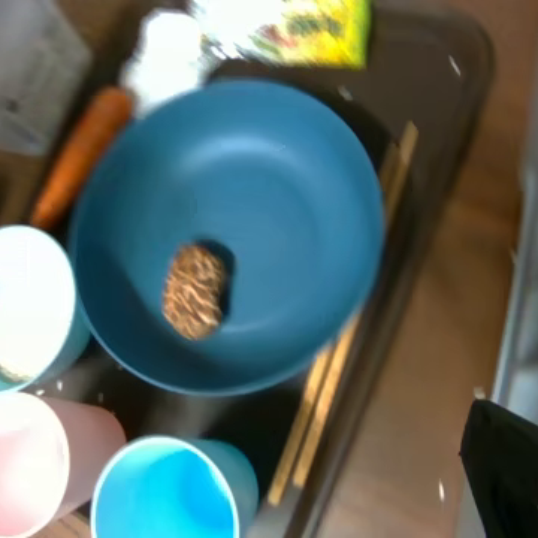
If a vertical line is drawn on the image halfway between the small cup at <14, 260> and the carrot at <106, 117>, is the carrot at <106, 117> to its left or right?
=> Right.
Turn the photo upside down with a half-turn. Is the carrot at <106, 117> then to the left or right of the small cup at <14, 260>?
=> Left.
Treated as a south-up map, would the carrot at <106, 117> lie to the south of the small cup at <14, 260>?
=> Yes.
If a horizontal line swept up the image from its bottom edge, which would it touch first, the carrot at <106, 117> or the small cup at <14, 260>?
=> The small cup.
